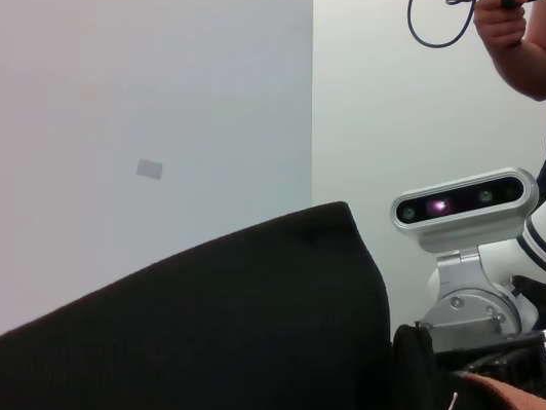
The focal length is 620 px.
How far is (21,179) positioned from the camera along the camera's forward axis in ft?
2.48

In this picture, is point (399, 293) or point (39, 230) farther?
point (399, 293)

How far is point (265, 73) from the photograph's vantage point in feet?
2.53

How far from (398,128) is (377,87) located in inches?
5.75

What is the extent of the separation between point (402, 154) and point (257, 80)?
128.8 centimetres

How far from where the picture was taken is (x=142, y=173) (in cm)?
76.6

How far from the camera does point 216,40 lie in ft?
2.50

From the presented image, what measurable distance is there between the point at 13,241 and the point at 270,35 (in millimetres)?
400

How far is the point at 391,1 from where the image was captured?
1.93m

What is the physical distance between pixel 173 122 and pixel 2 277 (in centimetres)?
28.0

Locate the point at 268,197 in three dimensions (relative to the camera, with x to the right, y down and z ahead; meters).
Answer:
(-0.006, -0.009, 0.782)

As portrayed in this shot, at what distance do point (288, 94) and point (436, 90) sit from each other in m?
1.31

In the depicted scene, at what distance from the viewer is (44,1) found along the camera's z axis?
2.435 ft

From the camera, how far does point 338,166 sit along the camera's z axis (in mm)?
1978

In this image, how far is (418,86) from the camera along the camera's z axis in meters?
1.97

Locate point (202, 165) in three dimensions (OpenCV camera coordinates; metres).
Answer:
(-0.087, -0.048, 0.772)

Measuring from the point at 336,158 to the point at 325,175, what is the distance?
2.41 inches

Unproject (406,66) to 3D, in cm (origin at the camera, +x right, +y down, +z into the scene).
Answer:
(41.8, -43.3, 195.8)

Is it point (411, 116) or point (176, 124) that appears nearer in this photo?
point (176, 124)

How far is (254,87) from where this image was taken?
771 mm

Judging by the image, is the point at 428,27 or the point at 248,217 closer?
the point at 248,217
